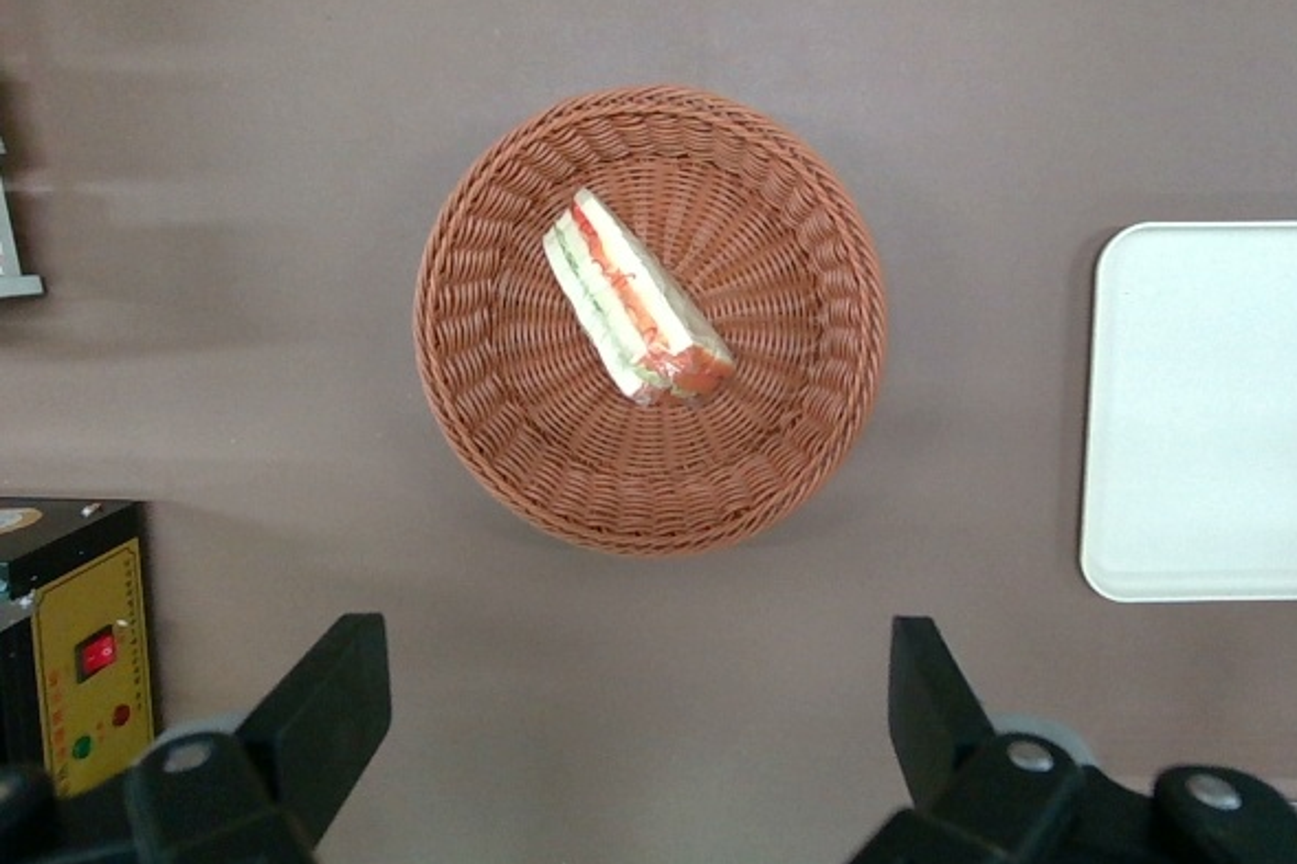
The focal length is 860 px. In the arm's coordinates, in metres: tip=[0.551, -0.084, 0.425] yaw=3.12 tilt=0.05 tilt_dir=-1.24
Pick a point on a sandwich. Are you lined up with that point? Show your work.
Sandwich: pixel (634, 306)
Spot straight below the gripper: (695, 381)
Gap right in the image: about -0.034 m
Gap up in the image: about 0.043 m
Image right, in the arm's axes = (cos(yaw), sin(yaw)) = (cos(3.12), sin(3.12)) = (-1.000, 0.022)
Image up, in the arm's axes = (-sin(yaw), cos(yaw)) = (-0.022, -1.000)
Move = gap right * image right + gap up * image up = -0.034 * (-1.000, 0.022) + 0.043 * (-0.022, -1.000) = (0.033, -0.044) m
New position = tip + move = (0.551, -0.084) + (0.033, -0.044) = (0.584, -0.128) m
Distance to move = sqrt(0.033^2 + (-0.044)^2) = 0.055 m
Lined up (within 0.02 m)? 0.055 >= 0.02, so no
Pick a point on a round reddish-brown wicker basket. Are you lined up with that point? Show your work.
Round reddish-brown wicker basket: pixel (506, 432)
Spot straight below the gripper: (695, 381)
Gap right in the image: about -0.129 m
Gap up in the image: about -0.045 m
Image right, in the arm's axes = (cos(yaw), sin(yaw)) = (cos(3.12), sin(3.12)) = (-1.000, 0.022)
Image up, in the arm's axes = (-sin(yaw), cos(yaw)) = (-0.022, -1.000)
Move = gap right * image right + gap up * image up = -0.129 * (-1.000, 0.022) + (-0.045) * (-0.022, -1.000) = (0.130, 0.042) m
New position = tip + move = (0.551, -0.084) + (0.130, 0.042) = (0.681, -0.042) m
Distance to move = sqrt(0.130^2 + 0.042^2) = 0.137 m
Lined up (within 0.02 m)? 0.137 >= 0.02, so no
